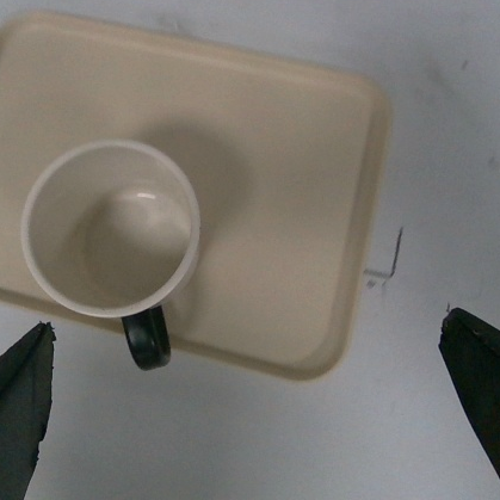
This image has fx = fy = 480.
> How far apart sideways are the gripper tips and the mug located at [111, 214], and in what direction? Measure in mm.
64 mm left
> if the hand moves 310 mm straight ahead, does it still fall short of the mug located at [111, 214]
True or false?
false
